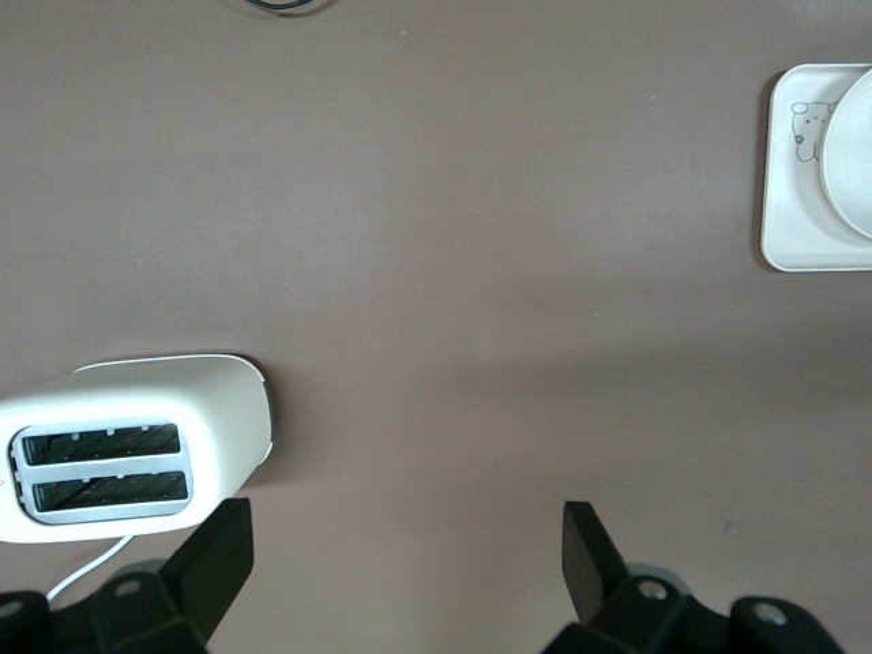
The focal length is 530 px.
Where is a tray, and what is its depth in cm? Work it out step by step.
Location: (790, 205)
Endpoints: (816, 64), (816, 270)
Size in pixels = 270 − 64 = 206 px
Actual size ≈ 22.2 cm
Depth = focal length × actual size / size in pixels = 530 × 22.2 / 206 = 57.1 cm
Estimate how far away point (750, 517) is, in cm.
64.0
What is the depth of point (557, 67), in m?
0.560
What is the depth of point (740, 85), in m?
0.571
